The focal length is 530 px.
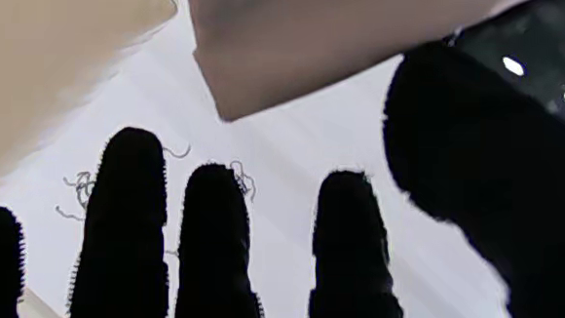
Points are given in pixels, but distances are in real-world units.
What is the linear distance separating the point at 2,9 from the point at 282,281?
0.35 meters

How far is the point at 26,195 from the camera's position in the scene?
403 mm

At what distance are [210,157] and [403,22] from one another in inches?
16.29

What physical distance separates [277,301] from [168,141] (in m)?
0.19

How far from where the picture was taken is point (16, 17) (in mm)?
381

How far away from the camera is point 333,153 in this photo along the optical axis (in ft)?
1.84

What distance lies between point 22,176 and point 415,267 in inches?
15.97

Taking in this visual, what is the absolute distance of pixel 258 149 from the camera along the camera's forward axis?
521 mm

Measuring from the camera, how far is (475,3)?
0.308 ft

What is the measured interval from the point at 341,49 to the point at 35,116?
0.36 meters

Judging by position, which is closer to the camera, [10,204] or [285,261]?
[10,204]

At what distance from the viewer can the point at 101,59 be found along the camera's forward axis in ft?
1.39

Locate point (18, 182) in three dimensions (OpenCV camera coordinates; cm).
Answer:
(-20.1, 1.8, 39.4)

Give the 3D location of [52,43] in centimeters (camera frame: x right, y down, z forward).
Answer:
(-18.1, -9.0, 39.8)

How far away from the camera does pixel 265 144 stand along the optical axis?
0.53 meters

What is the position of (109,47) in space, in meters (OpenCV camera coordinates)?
(-0.144, -0.093, 0.425)

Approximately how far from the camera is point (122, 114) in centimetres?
45.0

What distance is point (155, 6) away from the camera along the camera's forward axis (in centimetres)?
44.7

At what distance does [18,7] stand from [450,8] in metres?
0.38
